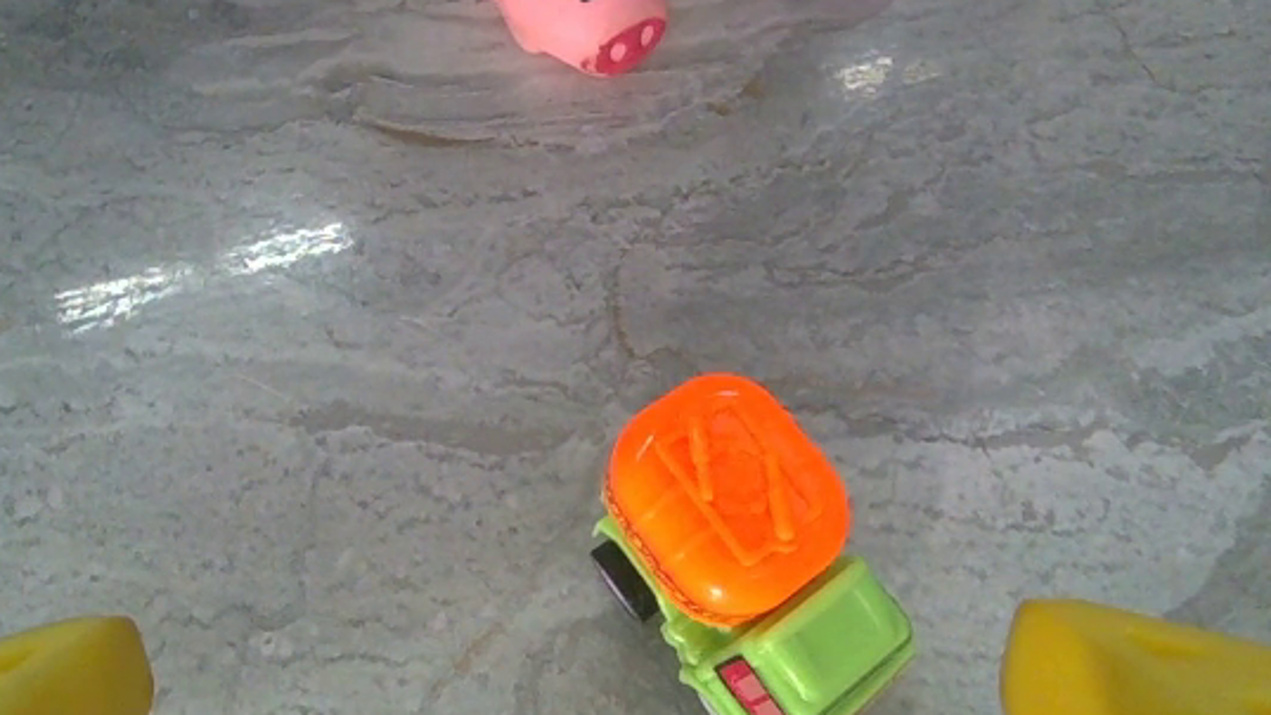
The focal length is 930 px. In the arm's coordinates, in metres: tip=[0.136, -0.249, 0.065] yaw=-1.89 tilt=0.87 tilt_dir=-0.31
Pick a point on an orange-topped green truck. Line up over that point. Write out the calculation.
Orange-topped green truck: at (723, 529)
Going straight down, the gripper lands at: (571, 683)
Error right in the picture ≈ 0.019 m
Error up in the picture ≈ 0.016 m
Picture right, in the arm's axes = (cos(yaw), sin(yaw)) = (cos(-1.89), sin(-1.89)) = (-0.314, -0.949)
Picture up, in the arm's axes = (-sin(yaw), cos(yaw)) = (0.949, -0.314)
Move = error right × picture right + error up × picture up = 0.019 × (-0.314, -0.949) + 0.016 × (0.949, -0.314) = (0.009, -0.023) m
New position = tip + move = (0.136, -0.249) + (0.009, -0.023) = (0.145, -0.272) m
Length of the move = √(0.009² + (-0.023)²) = 0.025 m
Lined up to begin with (within 0.02 m)? 0.025 ≥ 0.02, so no
